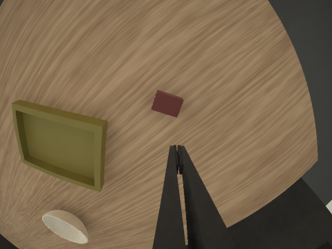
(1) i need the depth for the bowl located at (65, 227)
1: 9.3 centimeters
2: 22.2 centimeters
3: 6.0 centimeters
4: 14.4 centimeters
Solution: 2
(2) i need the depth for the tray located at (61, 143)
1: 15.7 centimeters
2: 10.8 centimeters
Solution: 1
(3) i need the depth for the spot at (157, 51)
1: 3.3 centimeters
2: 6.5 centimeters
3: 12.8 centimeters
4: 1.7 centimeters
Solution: 3
